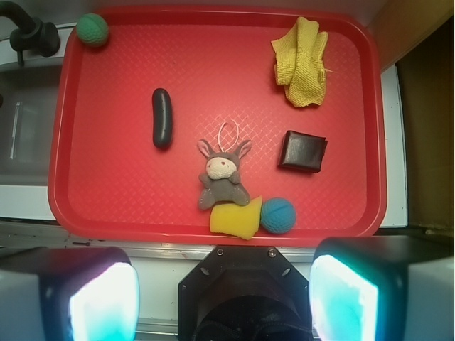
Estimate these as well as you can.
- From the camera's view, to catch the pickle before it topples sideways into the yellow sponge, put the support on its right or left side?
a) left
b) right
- b) right
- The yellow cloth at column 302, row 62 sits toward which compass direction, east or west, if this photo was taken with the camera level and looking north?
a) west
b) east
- b) east
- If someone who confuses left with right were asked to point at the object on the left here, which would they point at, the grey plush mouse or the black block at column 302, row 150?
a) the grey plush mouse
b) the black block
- b) the black block
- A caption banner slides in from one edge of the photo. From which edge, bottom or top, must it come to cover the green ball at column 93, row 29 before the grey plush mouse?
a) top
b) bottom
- a) top
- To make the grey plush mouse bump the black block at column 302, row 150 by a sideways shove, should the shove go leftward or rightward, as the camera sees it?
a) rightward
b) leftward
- a) rightward
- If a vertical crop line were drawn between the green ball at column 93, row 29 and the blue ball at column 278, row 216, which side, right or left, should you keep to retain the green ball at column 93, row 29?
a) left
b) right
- a) left
